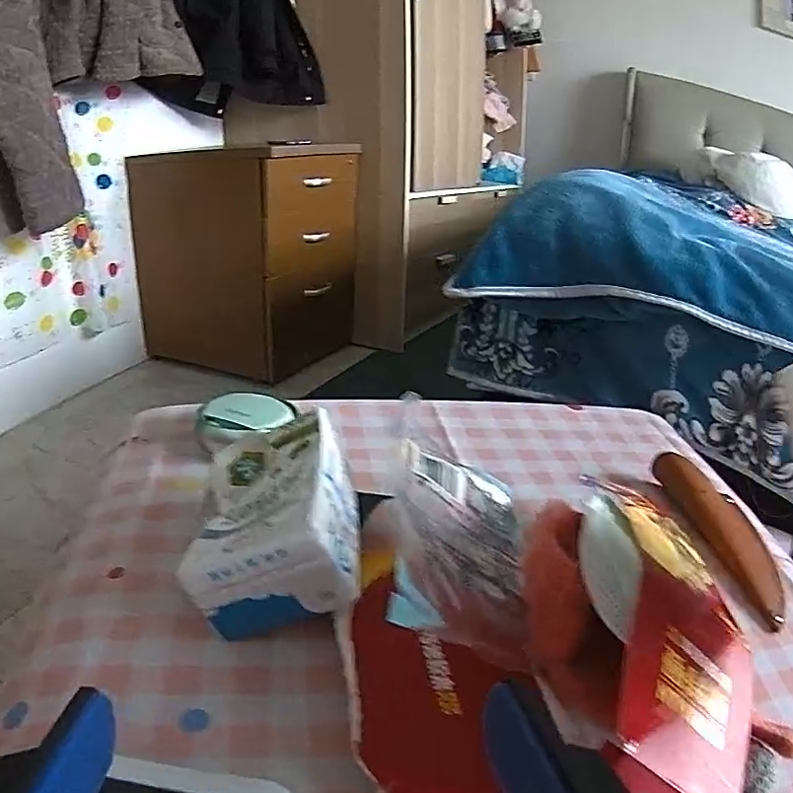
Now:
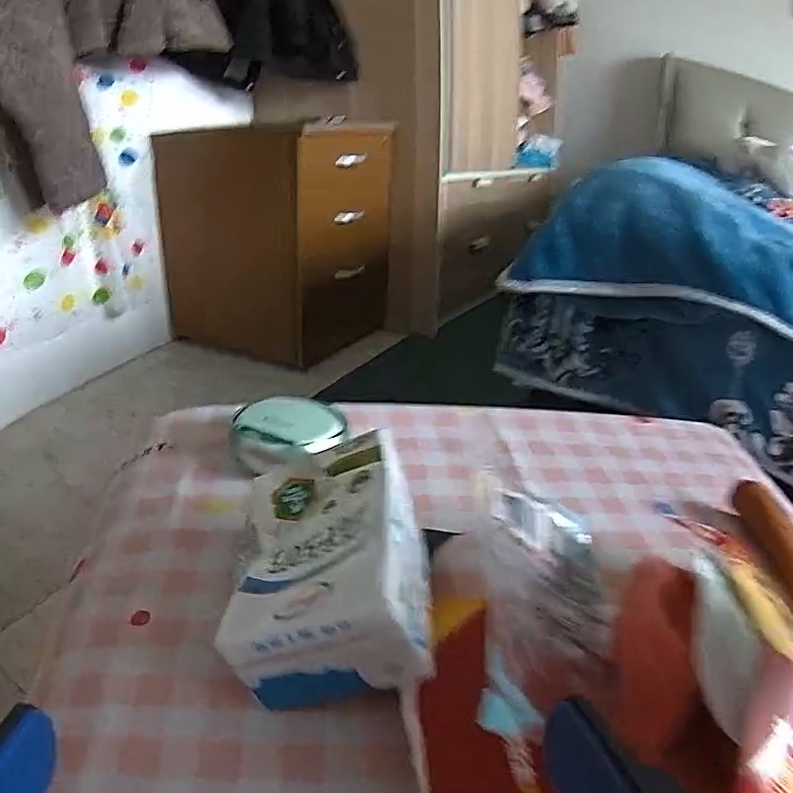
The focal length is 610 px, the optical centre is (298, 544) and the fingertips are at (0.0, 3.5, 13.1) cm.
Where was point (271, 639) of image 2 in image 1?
[223, 568]
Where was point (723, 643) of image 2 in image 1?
[607, 560]
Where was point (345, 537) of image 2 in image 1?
[286, 491]
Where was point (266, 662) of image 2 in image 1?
[220, 590]
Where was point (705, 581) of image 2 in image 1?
[592, 513]
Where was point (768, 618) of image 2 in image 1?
[661, 548]
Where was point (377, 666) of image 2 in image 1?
[312, 591]
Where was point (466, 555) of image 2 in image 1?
[395, 512]
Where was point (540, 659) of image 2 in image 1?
[456, 592]
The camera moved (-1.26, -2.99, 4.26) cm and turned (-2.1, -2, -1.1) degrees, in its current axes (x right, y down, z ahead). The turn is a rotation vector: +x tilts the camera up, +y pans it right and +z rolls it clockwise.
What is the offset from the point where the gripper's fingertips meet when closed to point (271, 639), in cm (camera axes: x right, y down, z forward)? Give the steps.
Match in image 1: (223, 568)
Lens distortion: small
Without the rotation = (223, 568) rotated by (2.1, 2, 1.1) degrees = (244, 544)
Shift in y = 544 - 639 = -95 px
Pixels from centre = 544 - 544 = 0 px
Depth = (focal length · move down - pixels from centre · move ahead) / shift = (610 · (-2.99) - 0 · 4.26) / (-95) = (-1823.9 - 0) / (-95) = -1823.9 / (-95) = 19.2 cm
Right of the camera = (x - centre x) · depth / focal length = (271 - 298) · 19.2 / 610 = -0.8 cm
Down from the camera = (y - centre y) · depth / focal length = (639 - 544) · 19.2 / 610 = 3.0 cm
Offset = (right, down, depth) - fingertips = (-0.8, 3.0, 19.2) - (0.0, 3.5, 13.1) = (-0.8, -0.5, 6.1) cm
Would the fingertips close on that exact spot? no
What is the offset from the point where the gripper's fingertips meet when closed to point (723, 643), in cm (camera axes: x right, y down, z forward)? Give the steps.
Match in image 1: (607, 560)
Lens distortion: too large to triangulate
Estimated depth ≈ 15.0 cm
Right of the camera ≈ 12.9 cm
Down from the camera ≈ 3.0 cm
Offset = (right, down, depth) - fingertips = (12.9, 3.0, 15.0) - (0.0, 3.5, 13.1) = (12.9, -0.5, 1.9) cm
Would the fingertips close on that exact spot? no
